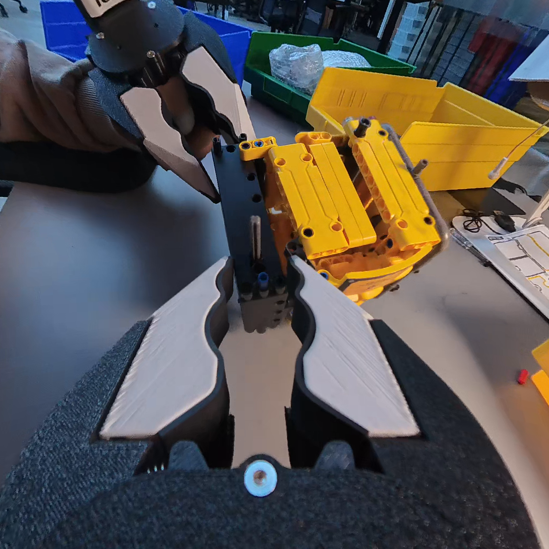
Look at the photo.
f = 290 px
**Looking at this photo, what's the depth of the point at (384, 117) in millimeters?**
572 millimeters

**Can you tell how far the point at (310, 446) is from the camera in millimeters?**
171 millimeters

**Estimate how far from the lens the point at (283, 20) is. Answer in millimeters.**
3919 millimeters

